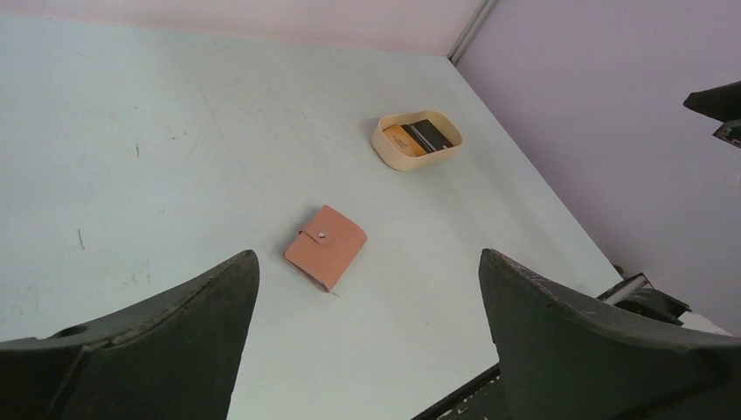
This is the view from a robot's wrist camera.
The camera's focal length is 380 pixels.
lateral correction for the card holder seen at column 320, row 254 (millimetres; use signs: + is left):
64
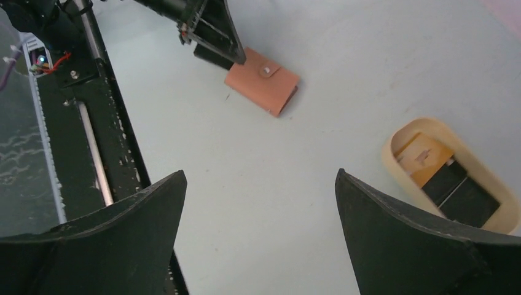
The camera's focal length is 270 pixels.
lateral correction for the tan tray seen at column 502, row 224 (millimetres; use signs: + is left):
-325
